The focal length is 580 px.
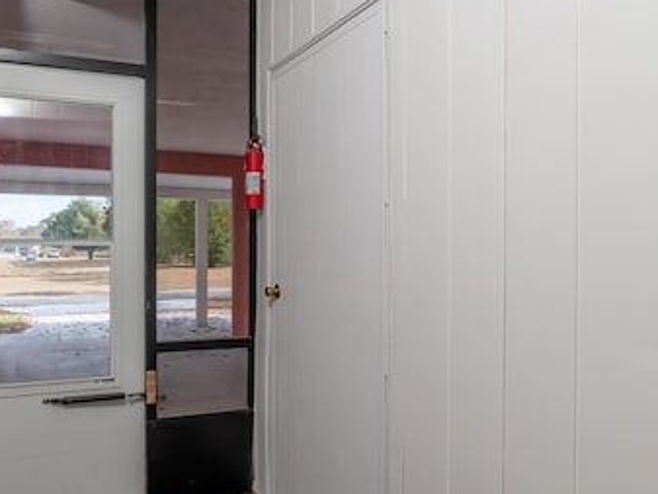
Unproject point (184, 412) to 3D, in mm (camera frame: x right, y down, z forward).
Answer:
(-725, 822, 2815)

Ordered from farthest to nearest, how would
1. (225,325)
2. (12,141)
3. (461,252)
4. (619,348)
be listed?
(225,325), (12,141), (461,252), (619,348)

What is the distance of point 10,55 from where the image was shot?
2.43 meters

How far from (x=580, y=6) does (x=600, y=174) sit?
38cm

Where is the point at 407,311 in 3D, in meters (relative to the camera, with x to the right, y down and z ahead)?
(0.24, 0.21, 1.95)

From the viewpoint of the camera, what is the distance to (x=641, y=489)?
4.25 ft

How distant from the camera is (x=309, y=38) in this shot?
8.15ft

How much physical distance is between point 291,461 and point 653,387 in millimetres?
1764

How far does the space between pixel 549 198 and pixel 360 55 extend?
101cm

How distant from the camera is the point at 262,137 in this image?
114 inches

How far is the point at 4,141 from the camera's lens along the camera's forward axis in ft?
8.08

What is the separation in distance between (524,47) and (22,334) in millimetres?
2308

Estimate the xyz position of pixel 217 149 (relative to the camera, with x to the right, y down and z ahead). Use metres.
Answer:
(-0.68, -0.59, 3.43)

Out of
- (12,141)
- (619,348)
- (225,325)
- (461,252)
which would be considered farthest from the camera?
(225,325)

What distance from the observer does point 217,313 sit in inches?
120

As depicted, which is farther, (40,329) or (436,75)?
(40,329)

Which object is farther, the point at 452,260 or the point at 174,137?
the point at 174,137

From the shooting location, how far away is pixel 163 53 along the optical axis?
2798 mm

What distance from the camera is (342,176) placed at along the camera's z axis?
7.53 feet

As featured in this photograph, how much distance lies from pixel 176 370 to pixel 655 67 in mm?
2342

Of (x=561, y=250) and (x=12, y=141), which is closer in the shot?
(x=561, y=250)

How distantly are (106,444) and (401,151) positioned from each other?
1916 mm

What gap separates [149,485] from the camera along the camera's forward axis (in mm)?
2709
